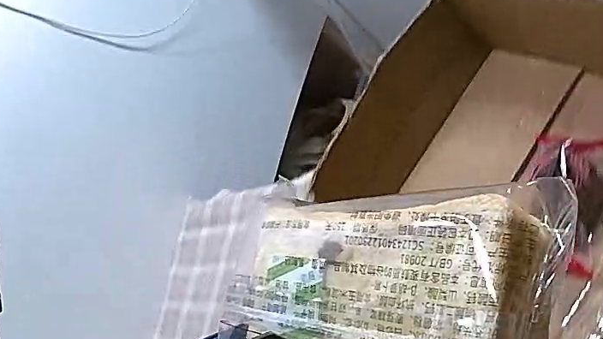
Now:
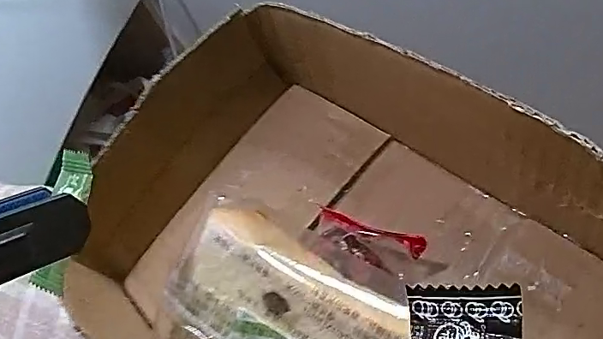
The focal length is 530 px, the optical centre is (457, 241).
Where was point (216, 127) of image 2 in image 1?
[437, 93]
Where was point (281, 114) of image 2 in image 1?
[489, 72]
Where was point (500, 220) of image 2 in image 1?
out of view
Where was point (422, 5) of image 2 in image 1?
out of view
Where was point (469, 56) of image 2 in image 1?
out of view
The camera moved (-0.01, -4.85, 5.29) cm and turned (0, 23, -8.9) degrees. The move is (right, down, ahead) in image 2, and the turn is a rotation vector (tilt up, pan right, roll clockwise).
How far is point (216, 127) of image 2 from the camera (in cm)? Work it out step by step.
Match in image 1: (437, 93)
Lens distortion: too large to triangulate
Estimated depth ≈ 26.1 cm
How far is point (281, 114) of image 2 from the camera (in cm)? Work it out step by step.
Match in image 1: (489, 72)
Lens distortion: too large to triangulate
Estimated depth ≈ 27.6 cm
